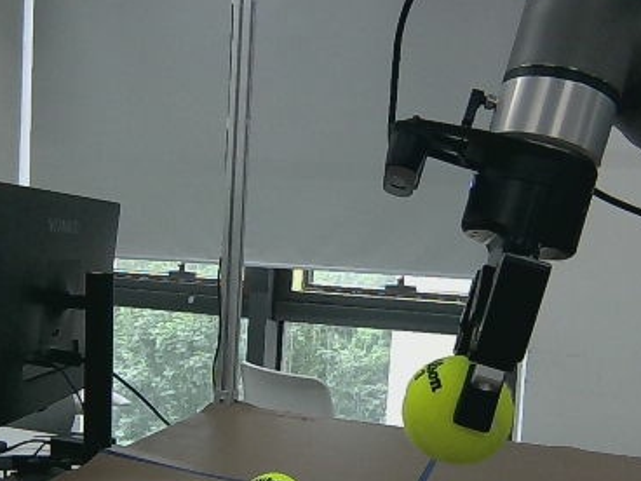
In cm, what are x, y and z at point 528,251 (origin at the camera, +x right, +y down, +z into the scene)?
(12.7, 0.7, 49.9)

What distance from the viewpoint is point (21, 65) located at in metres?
2.781

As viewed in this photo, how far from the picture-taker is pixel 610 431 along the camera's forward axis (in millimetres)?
2323

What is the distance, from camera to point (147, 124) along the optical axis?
8.968 feet

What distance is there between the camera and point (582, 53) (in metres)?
0.515

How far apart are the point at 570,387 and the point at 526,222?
78.73 inches

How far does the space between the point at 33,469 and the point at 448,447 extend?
83.2cm

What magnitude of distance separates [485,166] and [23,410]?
813 mm

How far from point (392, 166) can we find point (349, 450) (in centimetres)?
70.3

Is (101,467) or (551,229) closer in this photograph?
(551,229)

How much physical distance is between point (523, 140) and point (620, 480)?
756 millimetres

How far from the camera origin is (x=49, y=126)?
9.213 ft

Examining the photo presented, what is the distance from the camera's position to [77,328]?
123.5cm

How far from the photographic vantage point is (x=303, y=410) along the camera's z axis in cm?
212.0

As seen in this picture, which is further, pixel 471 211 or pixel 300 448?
pixel 300 448

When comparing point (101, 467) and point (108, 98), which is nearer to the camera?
point (101, 467)

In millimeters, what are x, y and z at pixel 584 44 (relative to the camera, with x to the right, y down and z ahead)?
(163, -121, 516)

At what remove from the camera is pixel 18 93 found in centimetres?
277.4

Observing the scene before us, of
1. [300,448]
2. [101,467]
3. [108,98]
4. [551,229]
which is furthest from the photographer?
[108,98]

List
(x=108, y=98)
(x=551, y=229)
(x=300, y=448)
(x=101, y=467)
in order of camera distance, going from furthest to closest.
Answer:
1. (x=108, y=98)
2. (x=300, y=448)
3. (x=101, y=467)
4. (x=551, y=229)

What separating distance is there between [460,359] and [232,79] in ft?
3.252

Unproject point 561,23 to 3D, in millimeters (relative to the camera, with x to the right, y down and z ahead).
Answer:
(151, -135, 522)

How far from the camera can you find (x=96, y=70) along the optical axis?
276.7 cm
